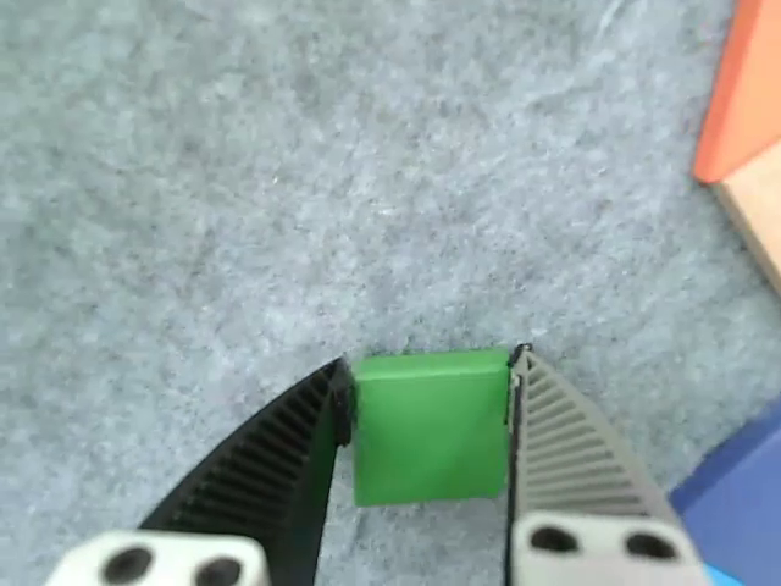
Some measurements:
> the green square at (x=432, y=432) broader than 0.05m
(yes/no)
No
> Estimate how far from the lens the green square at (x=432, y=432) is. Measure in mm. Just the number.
125
